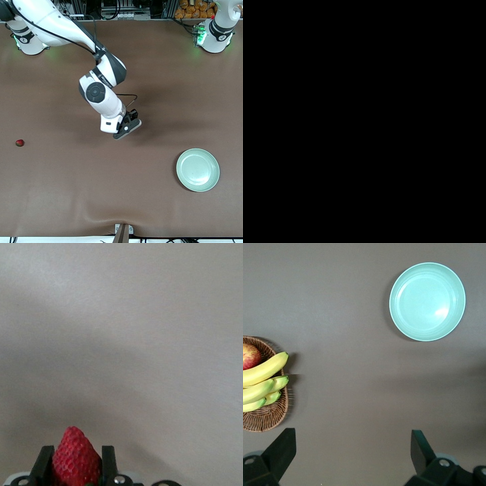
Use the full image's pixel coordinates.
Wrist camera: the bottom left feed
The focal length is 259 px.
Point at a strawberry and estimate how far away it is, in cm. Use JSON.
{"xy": [76, 465], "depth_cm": 13.2}
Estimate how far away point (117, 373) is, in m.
0.229
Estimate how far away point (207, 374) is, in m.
0.208
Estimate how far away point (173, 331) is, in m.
0.218
